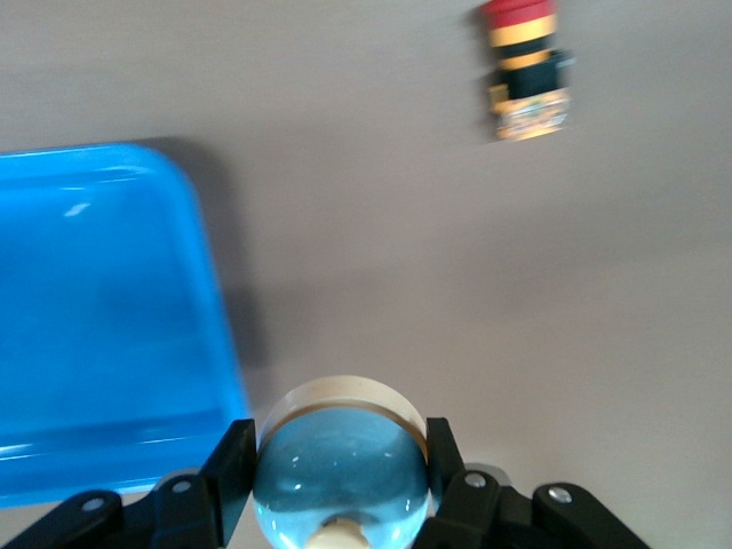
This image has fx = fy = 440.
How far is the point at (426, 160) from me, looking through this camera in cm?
28.8
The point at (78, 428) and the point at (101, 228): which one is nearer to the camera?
point at (101, 228)
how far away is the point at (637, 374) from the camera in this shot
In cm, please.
37.4
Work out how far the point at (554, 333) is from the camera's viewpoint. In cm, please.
35.1
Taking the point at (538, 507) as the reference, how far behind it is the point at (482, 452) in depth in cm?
29.6
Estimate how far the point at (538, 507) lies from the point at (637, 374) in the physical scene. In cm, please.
33.2
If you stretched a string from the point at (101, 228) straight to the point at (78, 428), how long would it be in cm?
17.7
